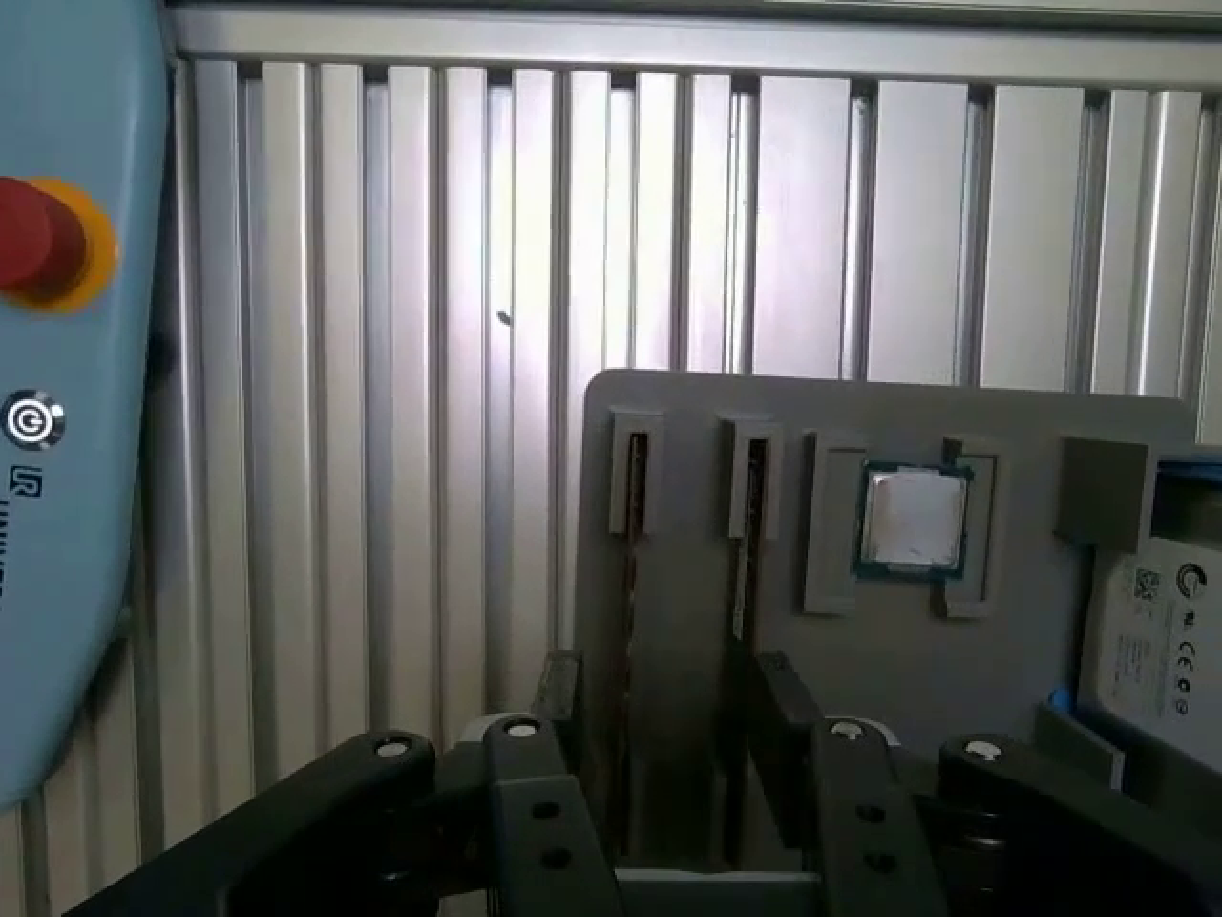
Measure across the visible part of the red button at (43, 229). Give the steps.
True span: about 2.7 cm
Edges: (43, 191), (43, 297)
Span in pixels = 297 - 191 = 106 px
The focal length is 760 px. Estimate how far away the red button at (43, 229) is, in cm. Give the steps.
Distance = focal length * true span / span in pixels = 760 * 2.7 / 106 = 19.4 cm
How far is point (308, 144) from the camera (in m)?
0.24
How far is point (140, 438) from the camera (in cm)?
22.4
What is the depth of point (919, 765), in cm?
11.3
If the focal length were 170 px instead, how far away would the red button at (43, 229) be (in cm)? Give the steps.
Distance = focal length * true span / span in pixels = 170 * 2.7 / 106 = 4.3 cm
